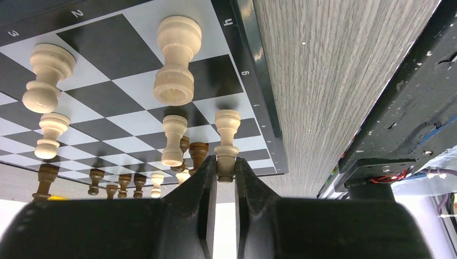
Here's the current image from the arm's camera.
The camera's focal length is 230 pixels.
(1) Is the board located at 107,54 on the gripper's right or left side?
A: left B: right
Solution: A
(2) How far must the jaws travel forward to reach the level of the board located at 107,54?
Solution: 1 cm
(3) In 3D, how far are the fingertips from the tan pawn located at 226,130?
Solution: 2 cm
